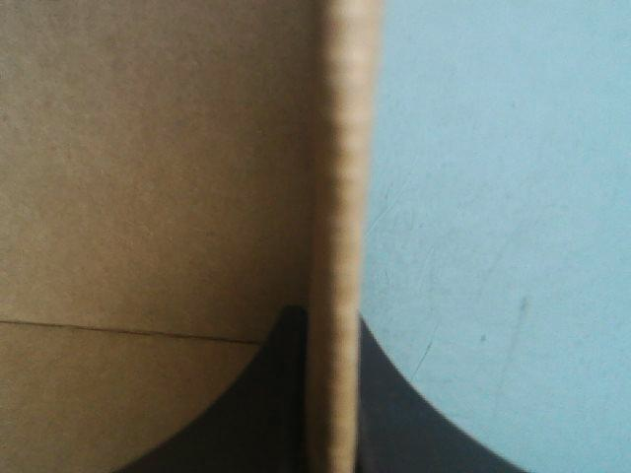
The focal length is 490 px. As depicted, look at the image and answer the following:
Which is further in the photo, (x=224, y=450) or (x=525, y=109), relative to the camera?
(x=525, y=109)

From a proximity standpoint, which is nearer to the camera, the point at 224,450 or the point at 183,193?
the point at 224,450

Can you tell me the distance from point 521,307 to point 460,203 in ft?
0.271

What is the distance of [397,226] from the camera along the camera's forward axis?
341mm

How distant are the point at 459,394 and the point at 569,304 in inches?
3.94

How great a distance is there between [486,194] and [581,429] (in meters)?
0.169

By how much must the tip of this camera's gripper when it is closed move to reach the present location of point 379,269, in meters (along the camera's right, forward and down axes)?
(0.044, 0.213, 0.006)

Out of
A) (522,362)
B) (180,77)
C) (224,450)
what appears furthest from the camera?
(522,362)

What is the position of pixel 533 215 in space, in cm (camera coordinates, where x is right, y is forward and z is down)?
(15.7, 34.9, 0.1)

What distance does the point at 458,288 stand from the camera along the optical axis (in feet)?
1.108

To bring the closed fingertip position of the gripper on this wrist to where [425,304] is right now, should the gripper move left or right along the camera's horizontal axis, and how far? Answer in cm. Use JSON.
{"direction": "right", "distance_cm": 7.5}

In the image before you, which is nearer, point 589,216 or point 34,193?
point 34,193

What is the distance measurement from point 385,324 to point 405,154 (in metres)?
0.120

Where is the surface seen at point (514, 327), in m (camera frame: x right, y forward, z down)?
(0.137, 0.336, 0.078)

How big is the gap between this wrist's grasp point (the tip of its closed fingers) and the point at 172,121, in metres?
0.093

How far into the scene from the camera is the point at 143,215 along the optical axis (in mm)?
177

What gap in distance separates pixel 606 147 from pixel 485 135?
91mm

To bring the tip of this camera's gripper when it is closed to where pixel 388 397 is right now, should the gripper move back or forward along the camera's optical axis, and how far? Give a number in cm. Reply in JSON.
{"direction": "back", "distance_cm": 4.3}

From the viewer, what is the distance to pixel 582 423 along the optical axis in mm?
330

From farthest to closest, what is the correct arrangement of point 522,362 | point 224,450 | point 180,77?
point 522,362, point 180,77, point 224,450

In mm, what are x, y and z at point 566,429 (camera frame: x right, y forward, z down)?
(169, 329, 145)

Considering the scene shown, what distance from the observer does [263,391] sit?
0.081 meters

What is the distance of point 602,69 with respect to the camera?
0.370 metres

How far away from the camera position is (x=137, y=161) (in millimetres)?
171

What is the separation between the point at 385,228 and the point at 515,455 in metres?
0.172

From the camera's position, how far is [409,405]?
0.078 metres

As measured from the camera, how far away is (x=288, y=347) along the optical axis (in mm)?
96
